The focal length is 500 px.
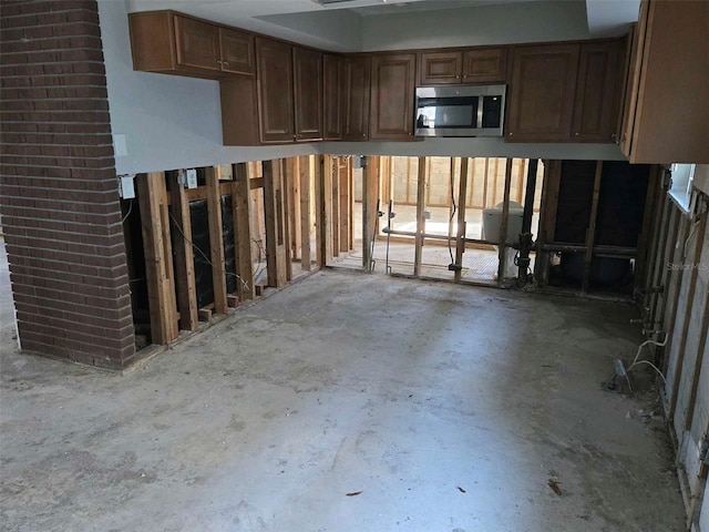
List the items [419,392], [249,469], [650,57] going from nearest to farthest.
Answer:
[650,57], [249,469], [419,392]

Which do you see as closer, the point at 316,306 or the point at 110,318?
the point at 110,318

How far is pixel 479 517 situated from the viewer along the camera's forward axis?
2.22 metres

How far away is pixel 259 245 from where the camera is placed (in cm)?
577

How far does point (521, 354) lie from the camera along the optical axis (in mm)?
3854

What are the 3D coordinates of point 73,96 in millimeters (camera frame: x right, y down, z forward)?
(-1775, -1068, 3141)

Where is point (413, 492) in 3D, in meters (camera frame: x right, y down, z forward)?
(0.28, 1.08, 2.37)

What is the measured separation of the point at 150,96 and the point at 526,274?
4.06 metres

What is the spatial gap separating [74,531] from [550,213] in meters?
4.76

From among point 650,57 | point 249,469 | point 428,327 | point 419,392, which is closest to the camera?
point 650,57

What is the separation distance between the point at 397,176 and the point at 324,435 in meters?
7.89

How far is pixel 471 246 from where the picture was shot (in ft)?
23.5

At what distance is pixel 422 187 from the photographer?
560 centimetres

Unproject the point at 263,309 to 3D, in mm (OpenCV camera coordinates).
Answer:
(-882, 422, 4797)

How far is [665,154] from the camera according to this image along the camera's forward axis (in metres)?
2.11

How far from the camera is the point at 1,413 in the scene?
300 centimetres

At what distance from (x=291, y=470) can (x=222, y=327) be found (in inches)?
82.1

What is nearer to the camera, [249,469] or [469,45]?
[249,469]

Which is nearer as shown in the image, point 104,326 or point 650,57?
point 650,57

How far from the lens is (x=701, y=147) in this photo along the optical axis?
6.74ft

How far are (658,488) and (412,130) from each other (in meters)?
3.83

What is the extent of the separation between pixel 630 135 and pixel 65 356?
390 centimetres

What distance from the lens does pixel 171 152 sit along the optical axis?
3713 millimetres
